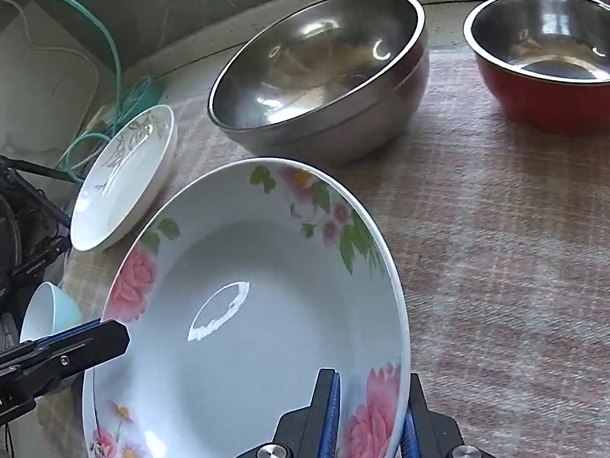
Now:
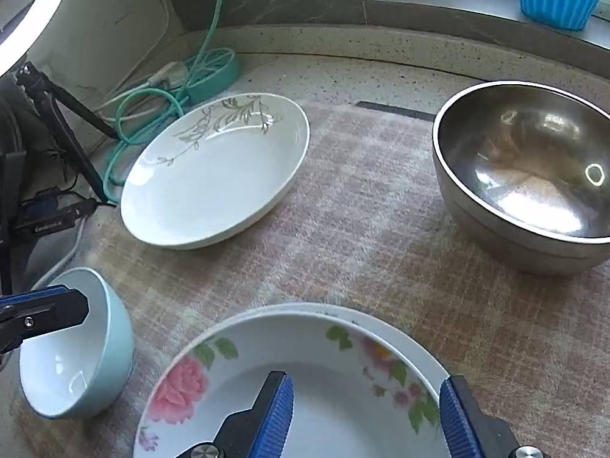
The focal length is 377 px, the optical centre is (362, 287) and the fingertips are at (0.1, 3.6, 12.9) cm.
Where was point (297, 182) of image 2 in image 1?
[175, 167]
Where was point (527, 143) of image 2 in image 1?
[310, 59]
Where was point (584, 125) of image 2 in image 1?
[344, 13]
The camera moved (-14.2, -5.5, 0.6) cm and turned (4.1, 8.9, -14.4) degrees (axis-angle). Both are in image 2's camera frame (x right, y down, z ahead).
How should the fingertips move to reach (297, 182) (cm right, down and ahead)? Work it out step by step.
In image 1: (175, 167)
Lens distortion: too large to triangulate
Depth by eye: about 29.5 cm
Right of the camera: about -5.3 cm
Down from the camera: about -8.5 cm
Offset = (right, down, depth) - fingertips = (-5.3, -8.5, 29.5) - (0.1, 3.6, 12.9) = (-5.4, -12.1, 16.6) cm
Between the fingers? no
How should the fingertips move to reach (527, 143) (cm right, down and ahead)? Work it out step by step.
In image 1: (310, 59)
Lens distortion: too large to triangulate
Depth by eye: about 23.0 cm
Right of the camera: about 11.4 cm
Down from the camera: about -10.0 cm
Offset = (right, down, depth) - fingertips = (11.4, -10.0, 23.0) - (0.1, 3.6, 12.9) = (11.3, -13.6, 10.1) cm
Between the fingers? no
